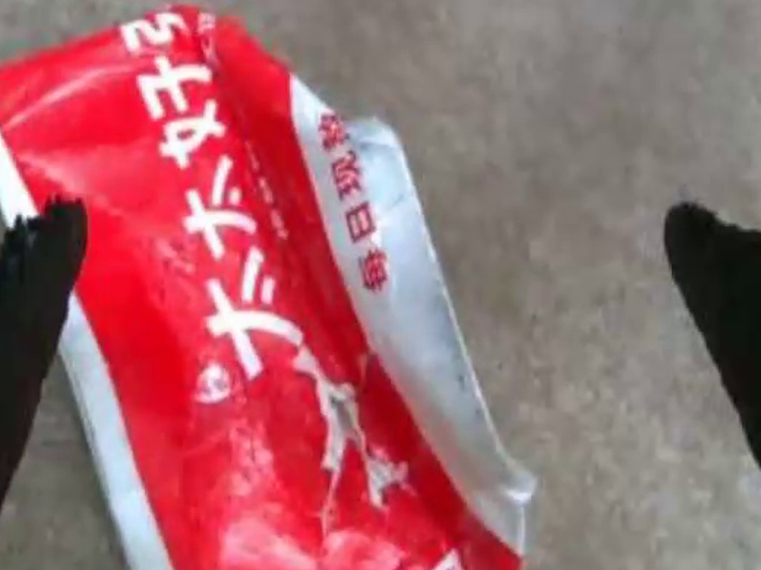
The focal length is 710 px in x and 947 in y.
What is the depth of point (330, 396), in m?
0.177
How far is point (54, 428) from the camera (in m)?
0.172
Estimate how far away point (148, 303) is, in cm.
17.4
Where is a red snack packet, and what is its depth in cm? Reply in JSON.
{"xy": [261, 328], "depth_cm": 18.2}
